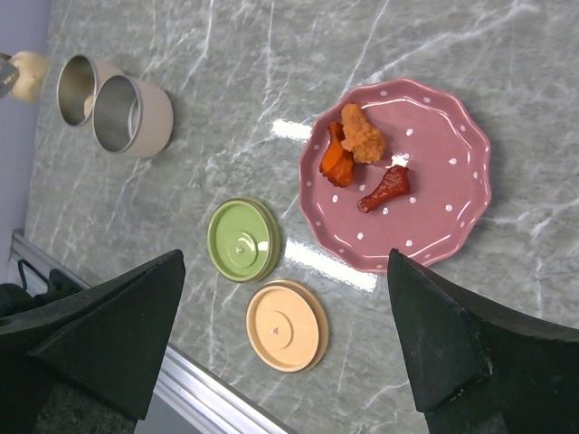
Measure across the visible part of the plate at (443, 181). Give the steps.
True span: about 19.2 cm
Edge pixels: (299, 190), (490, 160)
Span in pixels = sqrt((490 - 299)^2 + (190 - 160)^2) = 193 px
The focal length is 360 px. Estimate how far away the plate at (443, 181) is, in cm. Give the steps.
Depth = focal length * true span / span in pixels = 360 * 19.2 / 193 = 35.8 cm
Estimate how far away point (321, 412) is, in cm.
42.5
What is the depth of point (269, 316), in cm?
44.6
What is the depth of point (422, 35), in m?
0.36
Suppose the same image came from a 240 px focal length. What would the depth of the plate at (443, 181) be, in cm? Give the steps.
Depth = focal length * true span / span in pixels = 240 * 19.2 / 193 = 23.9 cm
